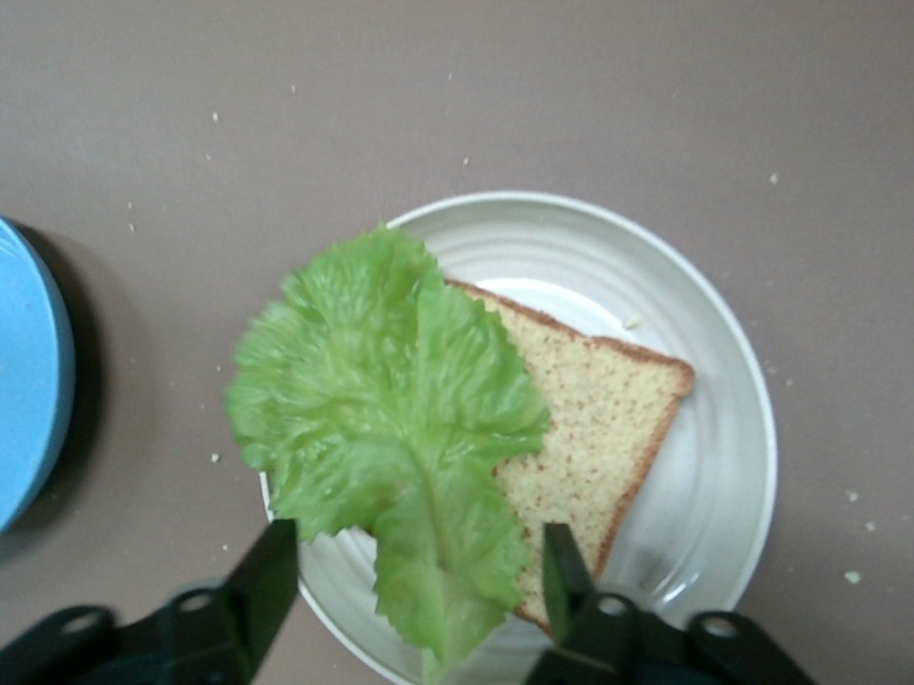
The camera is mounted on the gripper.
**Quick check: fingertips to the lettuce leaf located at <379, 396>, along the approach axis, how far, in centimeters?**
Roughly 4.5 centimeters

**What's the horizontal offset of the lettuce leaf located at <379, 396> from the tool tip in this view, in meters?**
Left 0.019 meters

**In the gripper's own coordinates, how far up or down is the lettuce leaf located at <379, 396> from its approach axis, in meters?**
Up 0.036 meters

